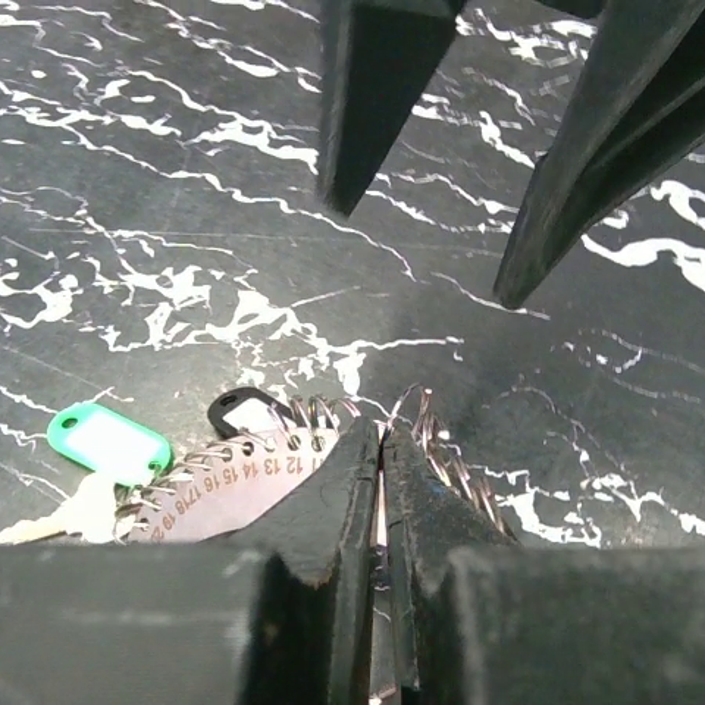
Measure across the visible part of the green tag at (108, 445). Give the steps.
Physical size ≈ 2.1 cm
Endpoints: (96, 471), (123, 417)
Size in pixels = √((123 - 96)² + (471 - 417)²) = 60 px
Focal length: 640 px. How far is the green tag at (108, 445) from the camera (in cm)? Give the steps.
Distance from the camera = focal length × physical size / size in pixels = 640 × 2.1 / 60 = 22.4 cm
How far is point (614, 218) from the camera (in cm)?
29.8
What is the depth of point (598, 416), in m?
0.240
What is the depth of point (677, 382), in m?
0.249
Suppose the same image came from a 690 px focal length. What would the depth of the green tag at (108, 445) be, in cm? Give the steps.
Distance from the camera = focal length × physical size / size in pixels = 690 × 2.1 / 60 = 24.1 cm
